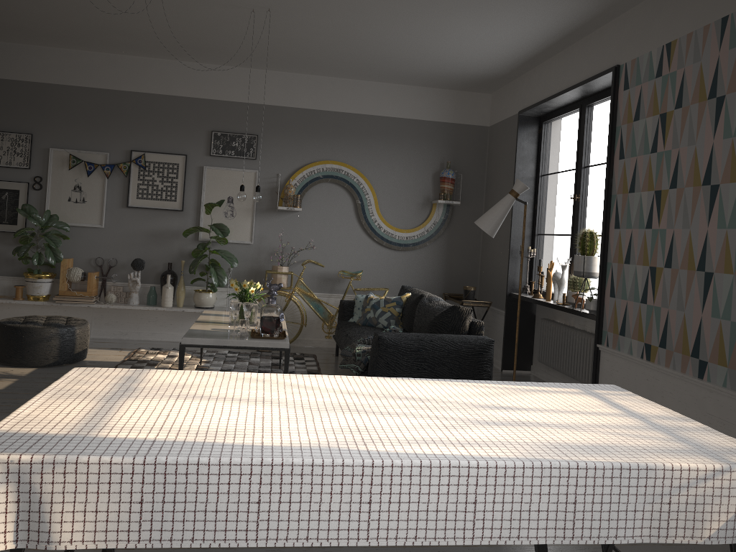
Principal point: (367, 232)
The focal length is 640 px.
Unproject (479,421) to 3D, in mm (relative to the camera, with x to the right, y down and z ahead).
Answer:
(302, 511, 1719)

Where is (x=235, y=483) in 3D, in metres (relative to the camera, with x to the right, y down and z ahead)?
(-0.27, 0.52, 1.31)

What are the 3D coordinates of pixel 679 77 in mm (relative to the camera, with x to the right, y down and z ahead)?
(1919, -956, 3917)

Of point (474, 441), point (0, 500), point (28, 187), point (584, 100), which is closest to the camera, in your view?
point (0, 500)

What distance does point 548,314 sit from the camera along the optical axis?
612cm

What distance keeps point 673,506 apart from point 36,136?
6799 millimetres

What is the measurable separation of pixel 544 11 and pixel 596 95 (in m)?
1.02

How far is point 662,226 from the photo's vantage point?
398cm

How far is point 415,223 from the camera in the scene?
722 centimetres

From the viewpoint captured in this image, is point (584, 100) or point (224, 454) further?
point (584, 100)

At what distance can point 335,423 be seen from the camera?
5.29ft

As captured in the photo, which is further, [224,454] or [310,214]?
[310,214]

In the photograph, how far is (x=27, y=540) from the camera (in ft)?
4.12

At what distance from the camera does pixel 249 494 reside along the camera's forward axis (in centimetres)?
132

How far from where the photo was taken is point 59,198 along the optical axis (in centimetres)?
662

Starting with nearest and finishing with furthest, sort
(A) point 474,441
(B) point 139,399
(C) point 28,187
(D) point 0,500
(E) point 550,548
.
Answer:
1. (D) point 0,500
2. (A) point 474,441
3. (B) point 139,399
4. (E) point 550,548
5. (C) point 28,187

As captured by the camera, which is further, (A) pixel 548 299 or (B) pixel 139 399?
(A) pixel 548 299

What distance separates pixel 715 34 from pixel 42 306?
643 centimetres

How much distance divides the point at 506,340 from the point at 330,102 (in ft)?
10.4

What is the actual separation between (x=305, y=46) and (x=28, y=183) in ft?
10.6

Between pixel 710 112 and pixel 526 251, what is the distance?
9.62 feet

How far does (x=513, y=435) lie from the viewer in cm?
161

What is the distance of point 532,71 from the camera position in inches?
245
